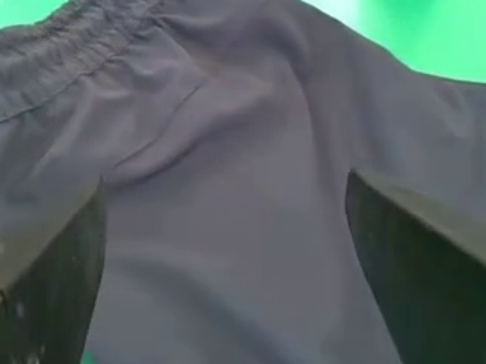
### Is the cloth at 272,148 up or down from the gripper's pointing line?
down

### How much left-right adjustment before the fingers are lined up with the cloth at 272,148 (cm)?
right: 4.3 centimetres

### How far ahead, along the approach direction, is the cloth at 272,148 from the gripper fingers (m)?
0.156 metres

